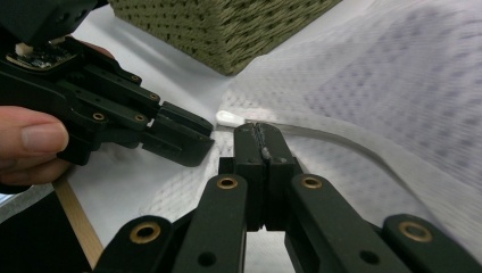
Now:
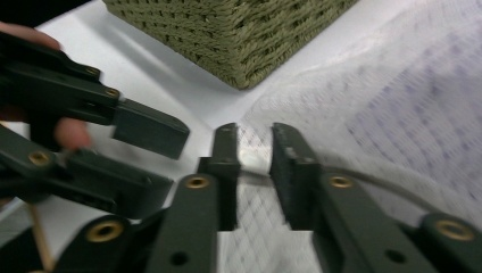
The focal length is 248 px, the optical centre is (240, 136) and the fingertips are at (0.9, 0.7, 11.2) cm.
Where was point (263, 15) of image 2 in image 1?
[244, 17]
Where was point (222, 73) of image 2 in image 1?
[212, 62]
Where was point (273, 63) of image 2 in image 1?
[252, 55]
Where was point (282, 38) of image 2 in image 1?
[259, 36]
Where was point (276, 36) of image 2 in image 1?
[255, 35]
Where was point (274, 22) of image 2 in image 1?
[253, 23]
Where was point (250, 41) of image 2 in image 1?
[235, 36]
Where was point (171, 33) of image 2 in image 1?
[172, 32]
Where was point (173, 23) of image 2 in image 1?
[174, 23]
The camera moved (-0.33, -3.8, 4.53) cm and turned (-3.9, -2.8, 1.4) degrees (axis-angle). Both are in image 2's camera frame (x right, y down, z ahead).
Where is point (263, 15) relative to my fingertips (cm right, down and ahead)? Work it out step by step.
In image 1: (244, 17)
Lens distortion: small
With the camera's turn undone = (244, 17) rotated by (3.9, 2.8, -1.4) degrees = (253, -5)
Shift in y = -5 - 15 = -20 px
Pixels from centre = -5 - 136 = -141 px
Depth = (focal length * move down - pixels from centre * move ahead) / shift = (248 * (-3.8) - (-141) * 4.53) / (-20) = (-942.4 - (-638.73)) / (-20) = -303.67 / (-20) = 15.2 cm
Right of the camera = (x - centre x) * depth / focal length = (263 - 240) * 15.2 / 248 = 1.4 cm
Down from the camera = (y - centre y) * depth / focal length = (15 - 136) * 15.2 / 248 = -7.4 cm
From the fingertips = (right, down, depth) - fingertips = (1.4, -7.4, 15.2) - (0.9, 0.7, 11.2) = (0.5, -8.1, 4.0) cm
Between the fingers? no
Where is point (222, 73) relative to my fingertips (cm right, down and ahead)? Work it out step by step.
In image 1: (212, 62)
Lens distortion: small
With the camera's turn undone = (212, 62) rotated by (3.9, 2.8, -1.4) degrees = (222, 44)
Shift in y = 44 - 73 = -29 px
Pixels from centre = 44 - 136 = -92 px
Depth = (focal length * move down - pixels from centre * move ahead) / shift = (248 * (-3.8) - (-92) * 4.53) / (-29) = (-942.4 - (-416.76)) / (-29) = -525.64 / (-29) = 18.1 cm
Right of the camera = (x - centre x) * depth / focal length = (222 - 240) * 18.1 / 248 = -1.3 cm
Down from the camera = (y - centre y) * depth / focal length = (73 - 136) * 18.1 / 248 = -4.6 cm
From the fingertips = (right, down, depth) - fingertips = (-1.3, -4.6, 18.1) - (0.9, 0.7, 11.2) = (-2.2, -5.3, 6.9) cm
Between the fingers? no
